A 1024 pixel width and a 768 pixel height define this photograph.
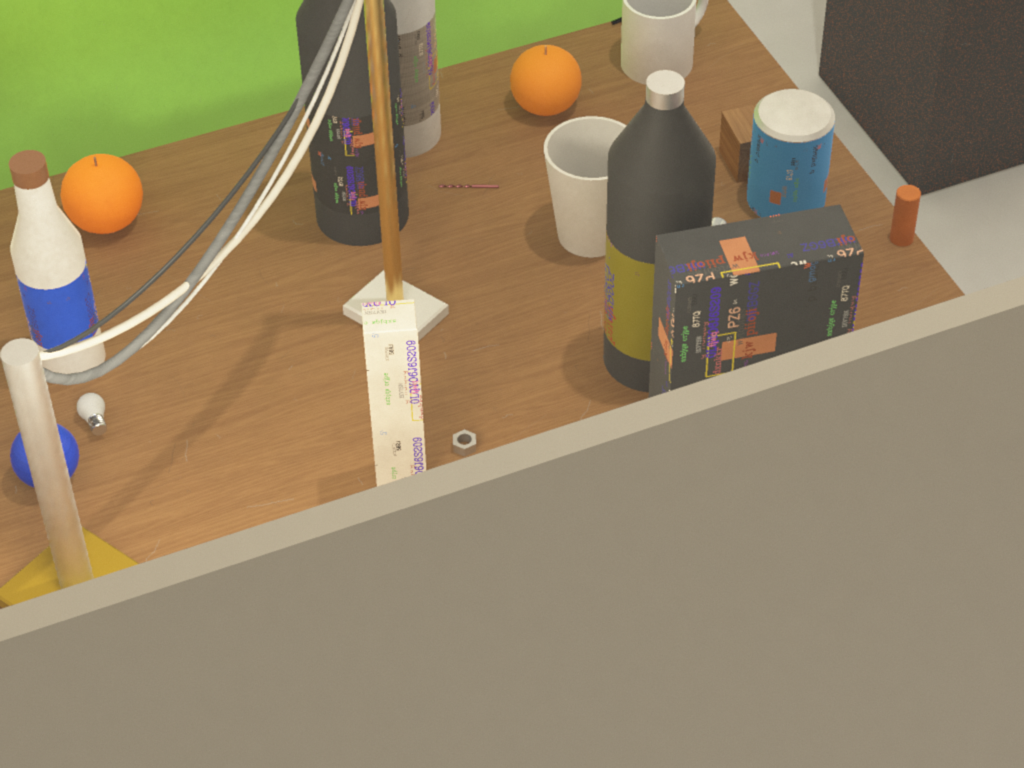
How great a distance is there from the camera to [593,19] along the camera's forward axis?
2429 mm

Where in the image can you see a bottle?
[51, 268]

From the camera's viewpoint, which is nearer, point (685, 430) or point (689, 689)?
point (685, 430)

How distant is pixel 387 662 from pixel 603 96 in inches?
42.18

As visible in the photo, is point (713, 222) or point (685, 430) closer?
point (685, 430)

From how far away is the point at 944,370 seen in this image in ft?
4.25

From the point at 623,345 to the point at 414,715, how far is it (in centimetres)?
66.7

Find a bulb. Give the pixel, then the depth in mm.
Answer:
(93,412), 1924 mm

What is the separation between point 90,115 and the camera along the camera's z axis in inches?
88.48

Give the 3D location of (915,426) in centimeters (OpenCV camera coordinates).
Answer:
(23.8, 2.5, 132.4)

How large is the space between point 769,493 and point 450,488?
8.57 inches

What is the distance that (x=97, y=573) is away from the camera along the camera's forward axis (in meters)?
1.81

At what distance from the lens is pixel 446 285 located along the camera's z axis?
80.84 inches

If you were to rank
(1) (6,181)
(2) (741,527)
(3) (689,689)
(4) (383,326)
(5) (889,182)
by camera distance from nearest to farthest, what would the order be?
1. (2) (741,527)
2. (3) (689,689)
3. (4) (383,326)
4. (1) (6,181)
5. (5) (889,182)

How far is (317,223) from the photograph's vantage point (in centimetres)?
211.2

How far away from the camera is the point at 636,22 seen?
2.20m

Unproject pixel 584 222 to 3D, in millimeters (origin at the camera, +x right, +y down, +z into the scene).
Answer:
(66, -147, 2037)

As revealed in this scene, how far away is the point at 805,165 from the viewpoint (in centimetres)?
204.4

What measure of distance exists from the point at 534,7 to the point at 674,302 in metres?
0.73
